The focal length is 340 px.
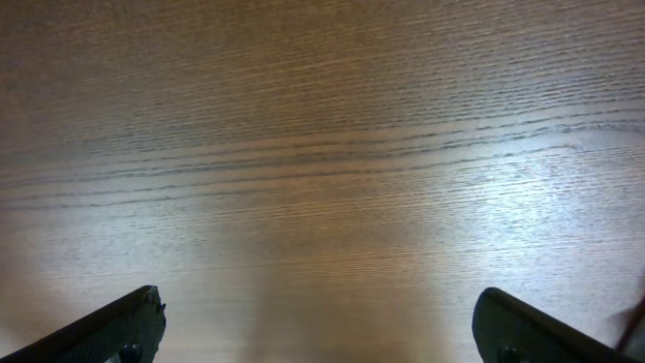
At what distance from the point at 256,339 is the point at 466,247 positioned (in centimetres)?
20.5

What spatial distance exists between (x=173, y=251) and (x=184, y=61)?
0.15 meters

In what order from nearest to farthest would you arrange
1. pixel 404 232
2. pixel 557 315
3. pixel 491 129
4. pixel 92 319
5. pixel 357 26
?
pixel 92 319, pixel 357 26, pixel 491 129, pixel 404 232, pixel 557 315

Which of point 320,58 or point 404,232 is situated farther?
point 404,232

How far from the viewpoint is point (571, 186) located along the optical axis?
0.20 metres

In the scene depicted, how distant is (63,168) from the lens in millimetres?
219

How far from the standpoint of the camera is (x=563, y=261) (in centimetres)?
23.2

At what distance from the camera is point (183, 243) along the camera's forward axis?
248 mm

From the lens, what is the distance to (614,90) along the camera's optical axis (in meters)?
0.17

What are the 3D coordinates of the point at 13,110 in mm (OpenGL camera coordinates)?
(-187, 43, -199)

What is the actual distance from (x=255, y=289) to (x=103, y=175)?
0.14 meters

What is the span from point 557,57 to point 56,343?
0.699 ft

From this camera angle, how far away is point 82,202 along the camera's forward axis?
233 mm

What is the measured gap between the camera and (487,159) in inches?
7.66

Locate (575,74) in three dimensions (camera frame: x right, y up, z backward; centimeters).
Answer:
(12.6, 5.3, -16.6)

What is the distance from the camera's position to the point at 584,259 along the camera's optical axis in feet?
0.75

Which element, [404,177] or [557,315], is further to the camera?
[557,315]

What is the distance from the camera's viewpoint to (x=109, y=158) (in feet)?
0.70

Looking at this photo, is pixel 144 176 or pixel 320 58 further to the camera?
pixel 144 176

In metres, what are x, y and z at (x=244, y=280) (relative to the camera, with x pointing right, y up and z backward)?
(-0.062, -0.079, -0.266)

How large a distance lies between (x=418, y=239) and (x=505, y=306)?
151 mm

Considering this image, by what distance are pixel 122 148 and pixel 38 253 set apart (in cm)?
14.4

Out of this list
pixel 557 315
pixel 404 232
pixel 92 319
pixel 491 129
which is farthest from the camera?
pixel 557 315
